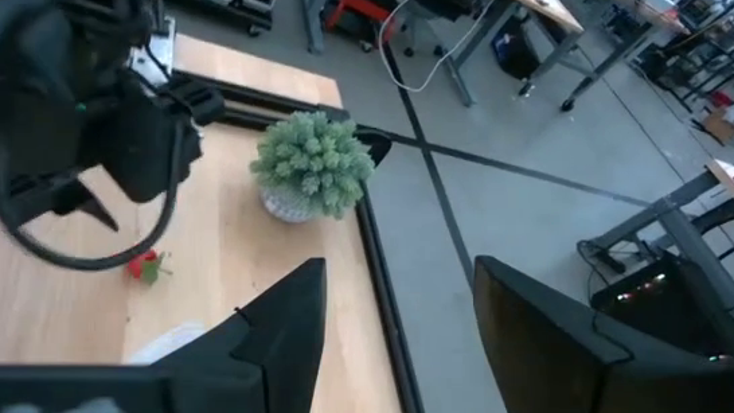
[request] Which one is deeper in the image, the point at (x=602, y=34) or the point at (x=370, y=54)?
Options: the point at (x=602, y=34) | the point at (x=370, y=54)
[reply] the point at (x=602, y=34)
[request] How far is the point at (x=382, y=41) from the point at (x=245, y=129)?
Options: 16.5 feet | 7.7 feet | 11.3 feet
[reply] 7.7 feet
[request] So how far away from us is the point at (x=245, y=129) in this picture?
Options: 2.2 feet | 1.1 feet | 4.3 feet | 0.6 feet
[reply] 2.2 feet
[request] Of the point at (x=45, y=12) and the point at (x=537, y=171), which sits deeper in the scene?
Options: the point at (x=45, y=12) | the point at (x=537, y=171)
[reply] the point at (x=537, y=171)
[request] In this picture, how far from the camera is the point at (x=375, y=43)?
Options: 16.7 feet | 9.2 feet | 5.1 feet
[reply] 9.2 feet
